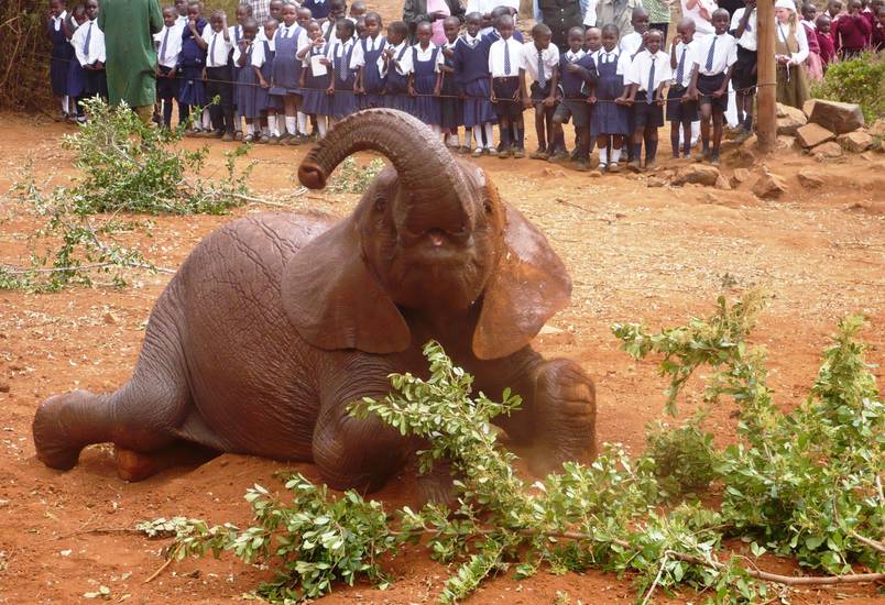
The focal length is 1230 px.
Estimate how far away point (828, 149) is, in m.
14.66
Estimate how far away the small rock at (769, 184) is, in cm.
1328.1
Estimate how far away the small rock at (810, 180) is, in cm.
1350.8
